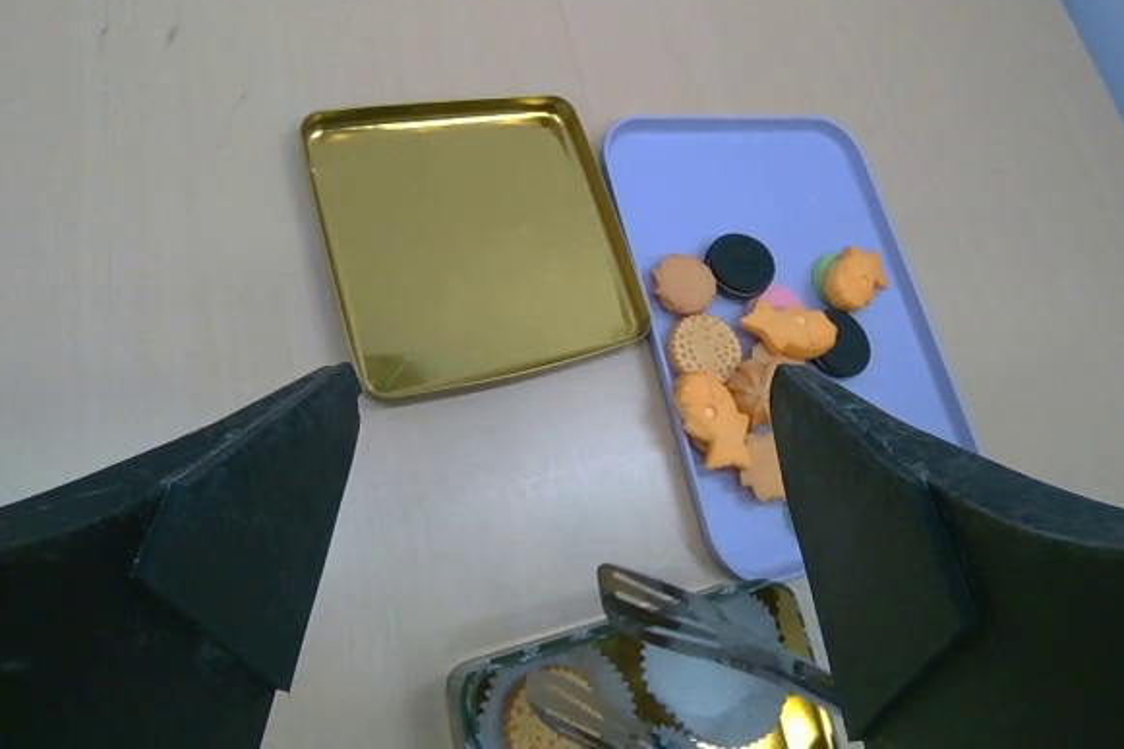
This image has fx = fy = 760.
1. Let me know whether the gold tray near (482, 266) exceeds 10 centimetres in width. Return JSON.
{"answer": true}
2. Depth reading at the gold tray near (482, 266), in cm? Return JSON.
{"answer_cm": 44.3}
3. If I'm looking through this camera, how far away is the lilac tray near (693, 179), in cm? Return JSON.
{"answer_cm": 52.4}
